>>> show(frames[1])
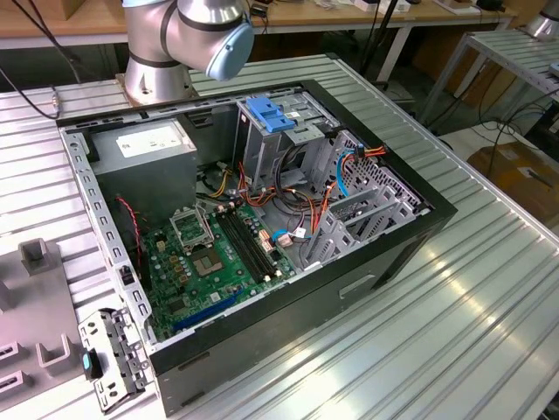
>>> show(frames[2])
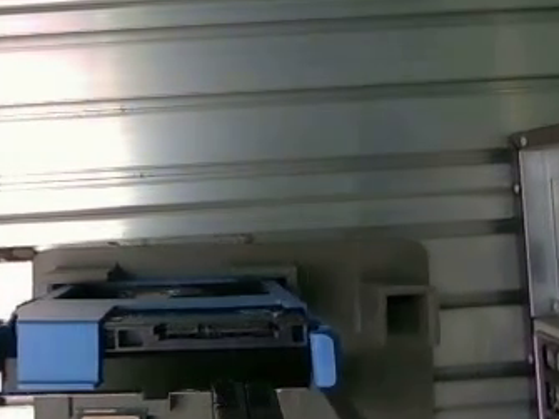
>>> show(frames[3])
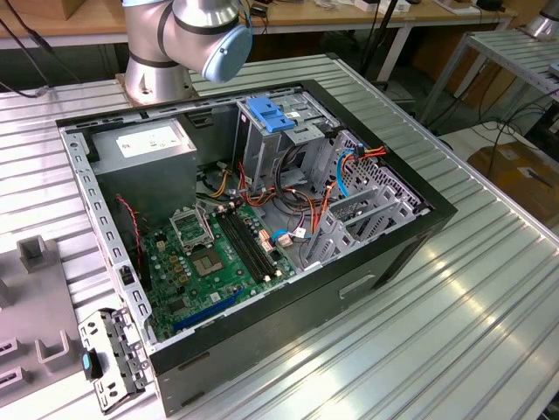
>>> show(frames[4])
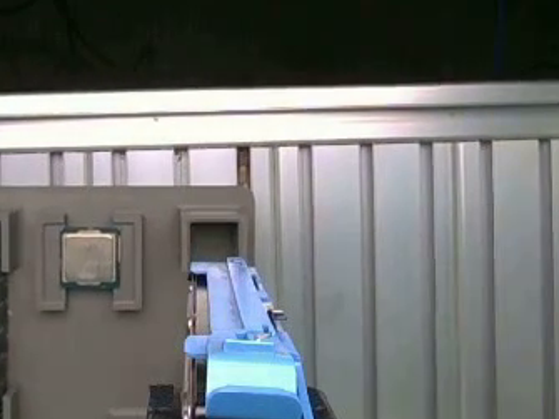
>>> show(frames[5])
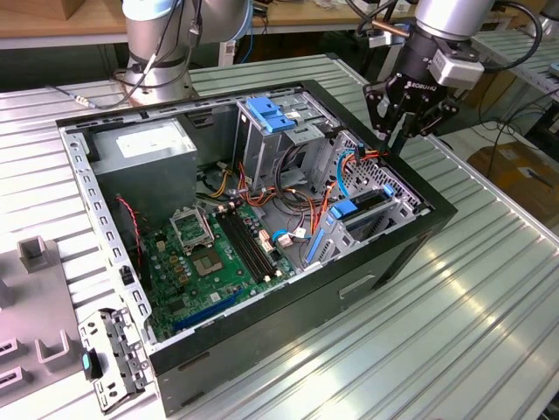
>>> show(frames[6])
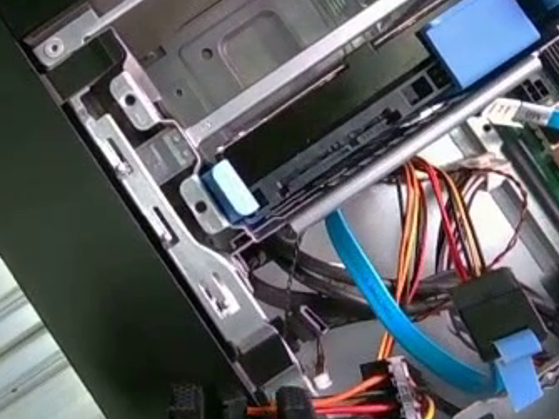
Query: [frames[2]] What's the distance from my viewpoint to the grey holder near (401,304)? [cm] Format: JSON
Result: {"answer_cm": 35.7}
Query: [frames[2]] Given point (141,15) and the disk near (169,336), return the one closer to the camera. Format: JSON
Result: {"answer": "disk near (169,336)"}
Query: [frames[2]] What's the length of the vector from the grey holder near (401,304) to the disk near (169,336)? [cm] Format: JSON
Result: {"answer_cm": 17.2}
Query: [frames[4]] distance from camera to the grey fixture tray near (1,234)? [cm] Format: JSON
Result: {"answer_cm": 37.9}
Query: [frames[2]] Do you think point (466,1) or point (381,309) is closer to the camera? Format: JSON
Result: {"answer": "point (381,309)"}
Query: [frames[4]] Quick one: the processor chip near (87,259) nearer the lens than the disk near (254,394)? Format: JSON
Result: {"answer": false}
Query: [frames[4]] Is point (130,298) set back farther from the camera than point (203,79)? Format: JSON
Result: {"answer": false}
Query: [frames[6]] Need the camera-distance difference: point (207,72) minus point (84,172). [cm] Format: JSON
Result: {"answer_cm": 16.8}
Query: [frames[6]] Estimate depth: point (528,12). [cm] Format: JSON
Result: {"answer_cm": 19.1}
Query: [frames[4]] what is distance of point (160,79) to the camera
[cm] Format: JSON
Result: {"answer_cm": 121.9}
